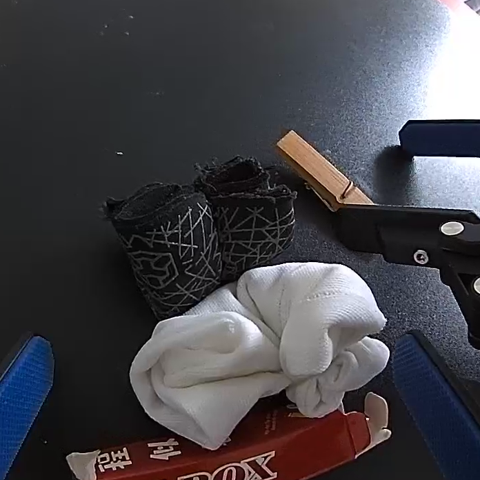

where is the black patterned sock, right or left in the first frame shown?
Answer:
Left
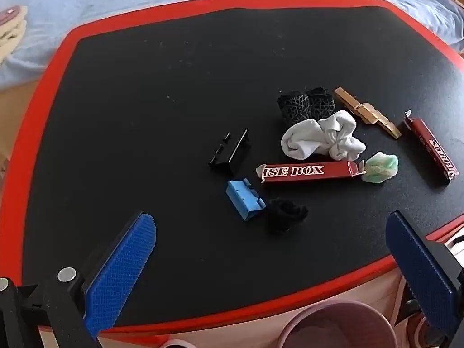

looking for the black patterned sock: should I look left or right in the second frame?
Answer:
Right
